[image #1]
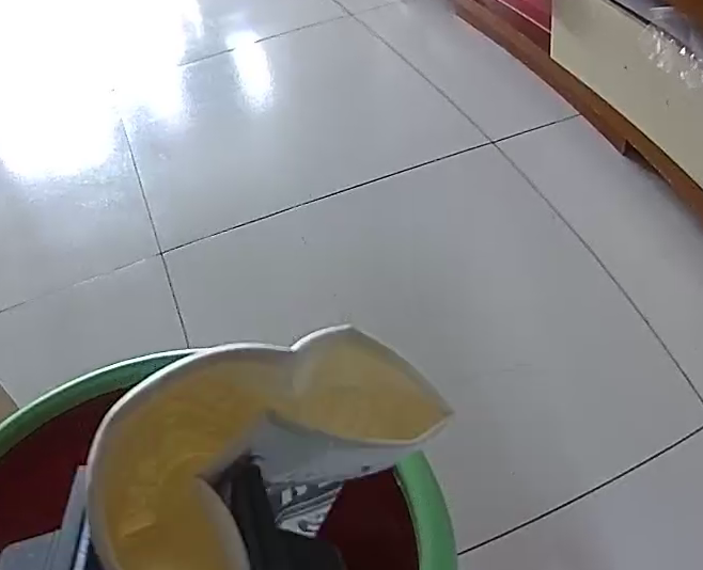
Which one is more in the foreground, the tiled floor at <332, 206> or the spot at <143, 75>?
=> The tiled floor at <332, 206>.
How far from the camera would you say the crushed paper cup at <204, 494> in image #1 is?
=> 9.2 centimeters.
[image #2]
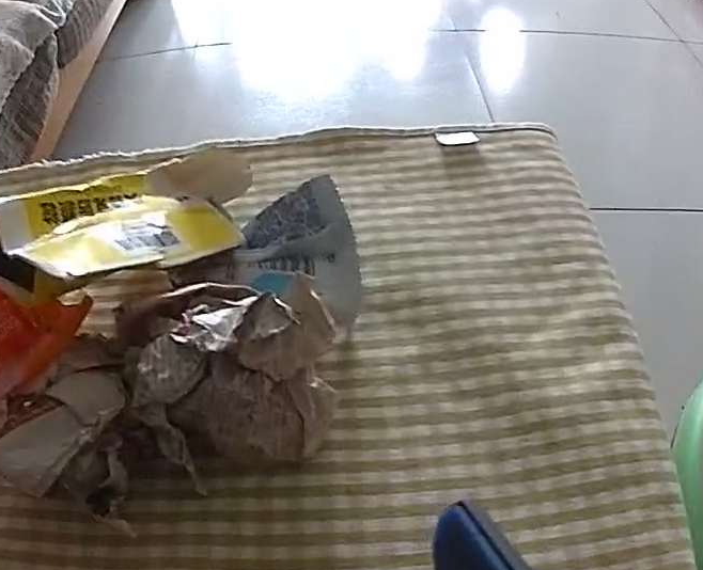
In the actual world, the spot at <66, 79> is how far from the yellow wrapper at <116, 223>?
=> 87.6 centimeters.
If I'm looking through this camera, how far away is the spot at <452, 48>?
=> 135.2 centimeters.
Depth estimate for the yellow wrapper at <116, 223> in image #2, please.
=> 25.7 centimeters.
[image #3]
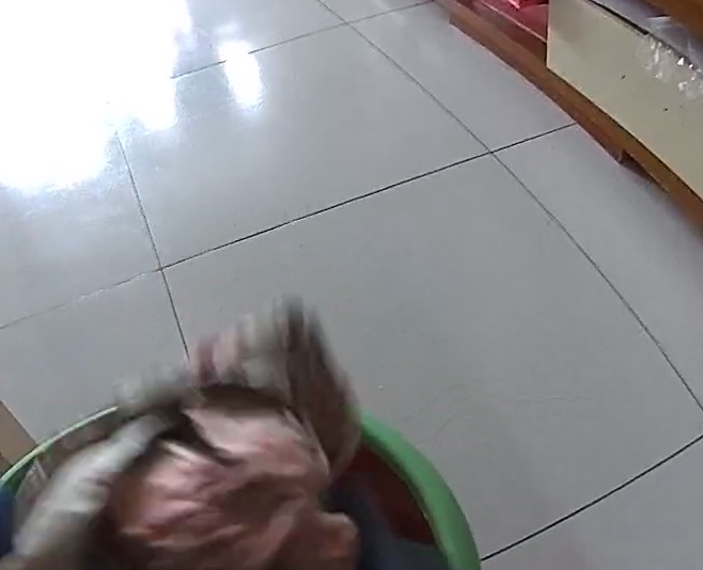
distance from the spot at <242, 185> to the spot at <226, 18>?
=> 72.7 centimeters.
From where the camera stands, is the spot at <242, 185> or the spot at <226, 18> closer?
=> The spot at <242, 185>.
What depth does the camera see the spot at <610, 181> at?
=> 104.9 centimeters.
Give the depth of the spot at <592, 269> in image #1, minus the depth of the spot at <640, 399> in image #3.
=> 12.8 centimeters.
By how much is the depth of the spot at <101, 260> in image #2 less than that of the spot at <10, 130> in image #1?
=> 110.0 centimeters.
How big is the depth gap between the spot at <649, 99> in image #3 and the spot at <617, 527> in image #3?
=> 23.6 centimeters.
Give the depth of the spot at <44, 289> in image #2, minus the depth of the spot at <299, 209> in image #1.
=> -81.3 centimeters.
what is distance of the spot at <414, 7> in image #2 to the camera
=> 149.7 centimeters.
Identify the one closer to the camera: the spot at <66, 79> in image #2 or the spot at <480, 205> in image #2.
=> The spot at <480, 205> in image #2.
